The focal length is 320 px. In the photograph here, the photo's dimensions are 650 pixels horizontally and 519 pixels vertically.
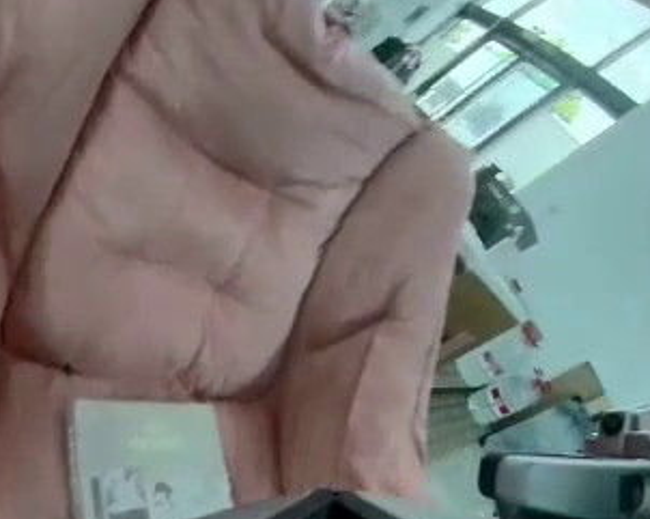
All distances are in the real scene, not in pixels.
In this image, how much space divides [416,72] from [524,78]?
149.1cm

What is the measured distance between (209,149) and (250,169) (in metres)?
0.06

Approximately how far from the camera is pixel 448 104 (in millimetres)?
4214

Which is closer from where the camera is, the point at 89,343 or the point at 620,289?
the point at 89,343

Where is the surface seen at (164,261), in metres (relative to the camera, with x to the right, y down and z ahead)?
(-0.189, -0.002, 0.368)

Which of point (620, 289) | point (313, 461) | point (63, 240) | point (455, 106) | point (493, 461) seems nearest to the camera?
point (493, 461)

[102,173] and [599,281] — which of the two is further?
[599,281]

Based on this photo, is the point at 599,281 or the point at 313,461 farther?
the point at 599,281

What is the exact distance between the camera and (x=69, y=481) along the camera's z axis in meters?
0.21

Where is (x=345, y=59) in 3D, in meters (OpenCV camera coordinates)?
(0.023, -0.238, 0.371)

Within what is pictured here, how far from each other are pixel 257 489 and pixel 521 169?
12.941 ft

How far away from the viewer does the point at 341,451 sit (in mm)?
337

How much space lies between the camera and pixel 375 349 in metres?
0.41

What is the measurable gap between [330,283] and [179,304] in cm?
20.6

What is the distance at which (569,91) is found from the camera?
318.0 centimetres

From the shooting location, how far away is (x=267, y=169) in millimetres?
414

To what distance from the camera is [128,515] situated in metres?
0.22

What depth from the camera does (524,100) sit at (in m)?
3.54

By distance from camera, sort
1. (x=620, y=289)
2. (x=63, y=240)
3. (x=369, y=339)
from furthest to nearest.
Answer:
(x=620, y=289), (x=369, y=339), (x=63, y=240)

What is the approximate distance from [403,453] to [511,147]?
159.39 inches

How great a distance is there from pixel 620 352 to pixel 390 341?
9.143 feet

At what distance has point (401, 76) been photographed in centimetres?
443.8

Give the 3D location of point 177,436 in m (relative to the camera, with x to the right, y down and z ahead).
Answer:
(-0.171, 0.194, 0.316)
